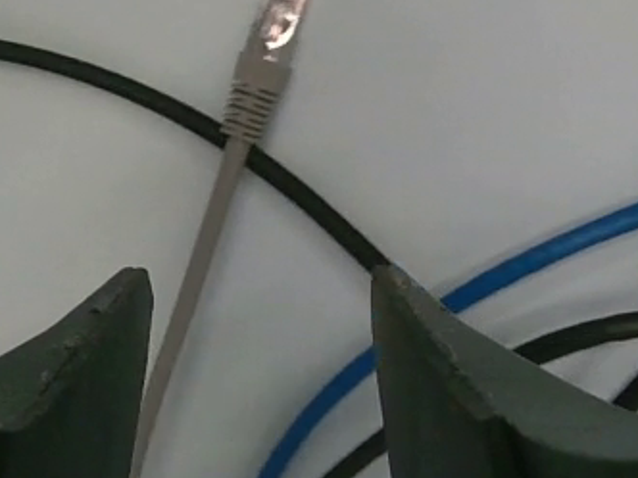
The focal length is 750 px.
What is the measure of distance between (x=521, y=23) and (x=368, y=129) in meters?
0.05

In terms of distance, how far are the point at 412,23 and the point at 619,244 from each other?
0.249 feet

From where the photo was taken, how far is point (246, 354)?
222 mm

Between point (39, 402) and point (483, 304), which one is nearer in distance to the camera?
point (39, 402)

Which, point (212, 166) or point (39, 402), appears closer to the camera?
point (39, 402)

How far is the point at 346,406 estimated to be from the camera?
217 millimetres

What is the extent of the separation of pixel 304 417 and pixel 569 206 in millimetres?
93

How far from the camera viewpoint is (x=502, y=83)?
190 mm

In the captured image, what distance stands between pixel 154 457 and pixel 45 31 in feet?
0.44

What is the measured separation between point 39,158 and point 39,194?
11 mm

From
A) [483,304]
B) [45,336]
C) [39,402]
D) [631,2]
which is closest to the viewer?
[39,402]

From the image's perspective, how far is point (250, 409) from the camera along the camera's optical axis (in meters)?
0.23

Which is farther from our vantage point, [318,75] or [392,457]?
[318,75]

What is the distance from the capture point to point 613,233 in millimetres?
189

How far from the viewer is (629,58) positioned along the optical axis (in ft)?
0.60

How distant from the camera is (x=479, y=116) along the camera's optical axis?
0.19 metres

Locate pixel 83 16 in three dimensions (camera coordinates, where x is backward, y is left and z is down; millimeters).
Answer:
(-206, 67, -63)

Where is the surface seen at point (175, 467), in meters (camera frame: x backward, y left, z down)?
(-0.236, 0.045, 0.072)

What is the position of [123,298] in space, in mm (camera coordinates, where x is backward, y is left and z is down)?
(-125, 33, 10)

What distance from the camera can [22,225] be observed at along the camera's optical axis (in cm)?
22.6

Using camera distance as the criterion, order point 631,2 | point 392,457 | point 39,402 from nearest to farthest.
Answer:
point 39,402, point 392,457, point 631,2

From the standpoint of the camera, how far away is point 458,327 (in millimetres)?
115

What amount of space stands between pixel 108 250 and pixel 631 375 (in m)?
0.15
